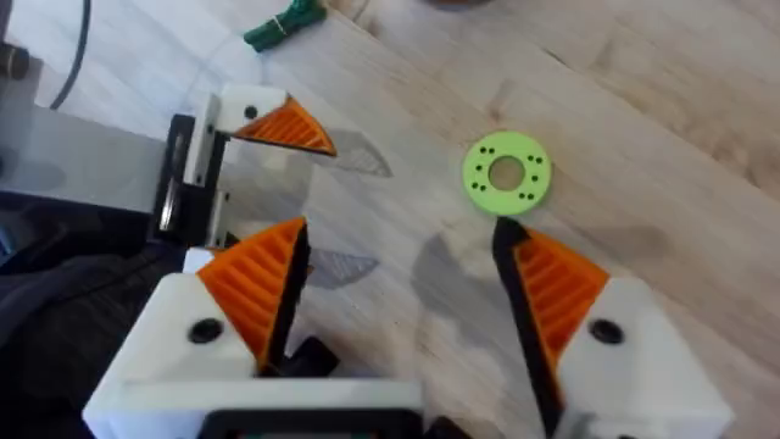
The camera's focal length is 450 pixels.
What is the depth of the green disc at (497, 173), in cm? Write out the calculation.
Physical span ≈ 8.9 cm
Endpoints: (462, 173), (551, 173)
Span in the image = 551 - 462 = 89 px
Distance from the camera = focal length × physical span / span in the image = 450 × 8.9 / 89 = 45.0 cm
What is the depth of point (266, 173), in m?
0.53
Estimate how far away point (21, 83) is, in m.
0.26
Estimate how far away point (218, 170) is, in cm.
35.2
